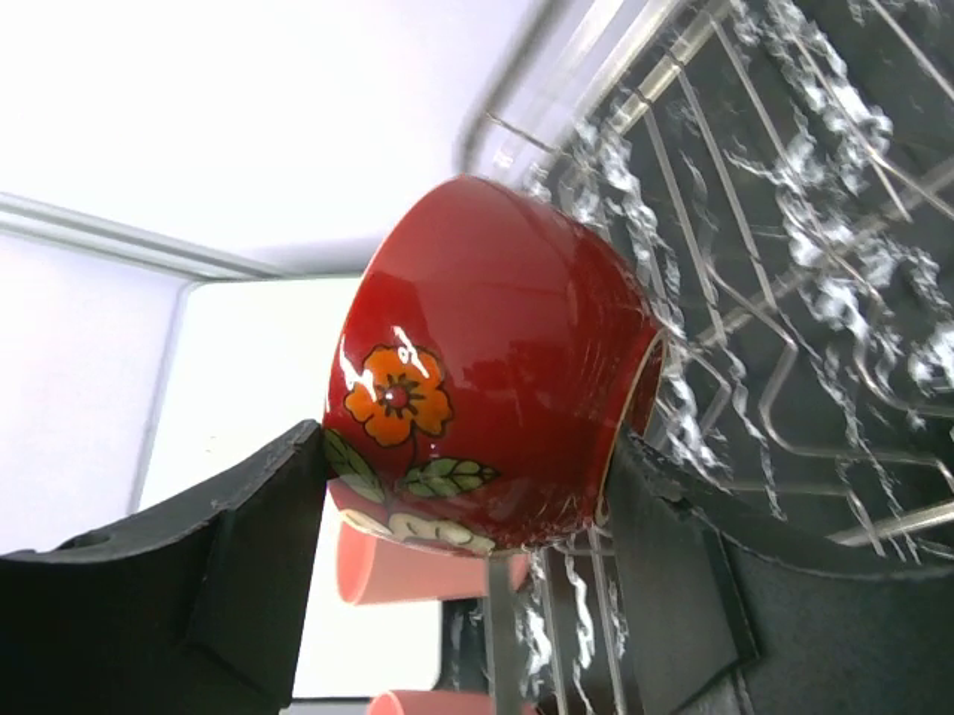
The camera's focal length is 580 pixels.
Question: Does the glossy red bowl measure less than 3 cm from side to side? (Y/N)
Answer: N

